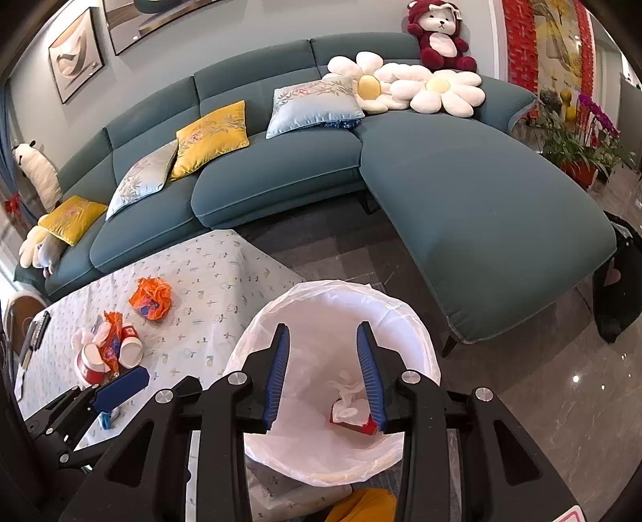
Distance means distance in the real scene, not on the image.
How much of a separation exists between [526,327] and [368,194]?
89.5 cm

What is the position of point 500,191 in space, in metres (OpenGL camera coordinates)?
(0.461, 0.203, -0.502)

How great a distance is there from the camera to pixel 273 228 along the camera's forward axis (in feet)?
3.992

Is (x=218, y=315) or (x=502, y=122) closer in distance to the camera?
(x=218, y=315)

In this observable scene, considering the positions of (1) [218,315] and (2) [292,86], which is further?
(2) [292,86]

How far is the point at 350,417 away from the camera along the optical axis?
37.2cm

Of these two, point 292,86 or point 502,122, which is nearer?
point 502,122

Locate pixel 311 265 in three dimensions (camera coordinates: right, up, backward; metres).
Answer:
(-0.047, 0.018, -1.024)

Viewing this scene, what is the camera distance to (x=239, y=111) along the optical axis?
104.4 cm

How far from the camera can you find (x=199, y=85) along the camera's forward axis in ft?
3.380

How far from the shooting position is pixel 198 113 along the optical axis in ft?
3.623

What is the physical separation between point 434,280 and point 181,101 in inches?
62.87

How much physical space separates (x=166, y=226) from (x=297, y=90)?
0.866 m

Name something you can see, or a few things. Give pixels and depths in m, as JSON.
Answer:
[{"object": "floral cloth", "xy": [217, 289], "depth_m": 0.413}, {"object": "white-lined trash bin", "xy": [401, 317], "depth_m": 0.298}, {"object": "orange crumpled wrapper", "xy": [151, 299], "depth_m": 0.421}, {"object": "teal sectional sofa", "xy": [482, 209], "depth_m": 0.480}]

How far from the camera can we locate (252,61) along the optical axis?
101.1cm

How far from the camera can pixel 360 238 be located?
1.067 meters

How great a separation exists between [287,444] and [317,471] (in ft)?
0.301

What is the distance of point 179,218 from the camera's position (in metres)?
0.880
